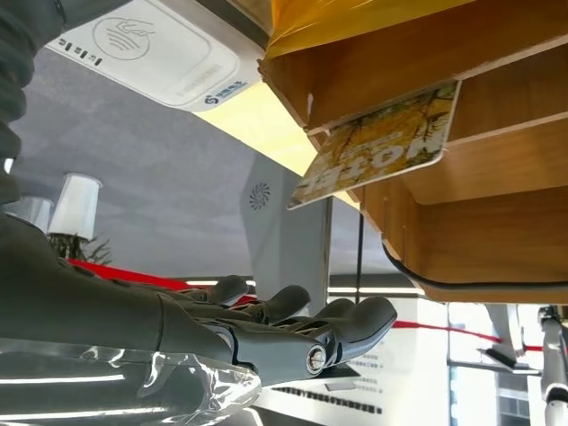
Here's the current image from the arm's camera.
How far does the camera sit from pixel (561,395)? A rough figure will do.
Measured from the camera, pixel (561,395) is 1505 millimetres away.
Depth of pixel (404,34) from the viewer? A rough figure will do.
Looking through the camera, pixel (404,34) is about 153 millimetres away.
How far is it from pixel (554,359) over to pixel (554,355)? A rough figure will do.
In the real scene, pixel (554,359) and pixel (554,355) are separated by 18 millimetres, point to point.
Depth check: which is nearer the camera, pixel (357,175) or pixel (548,194)?
Weighing pixel (357,175) against pixel (548,194) for camera distance, the nearer is pixel (357,175).
